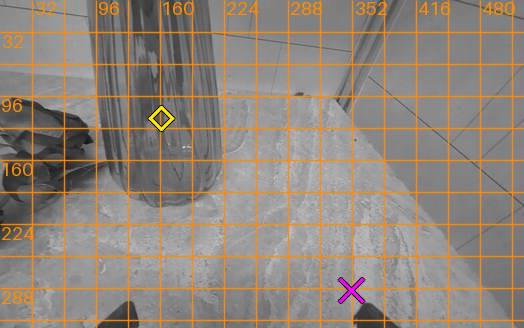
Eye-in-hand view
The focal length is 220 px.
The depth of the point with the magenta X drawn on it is 185 mm.
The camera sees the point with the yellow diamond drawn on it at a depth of 168 mm.
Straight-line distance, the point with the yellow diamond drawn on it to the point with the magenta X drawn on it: 200 mm.
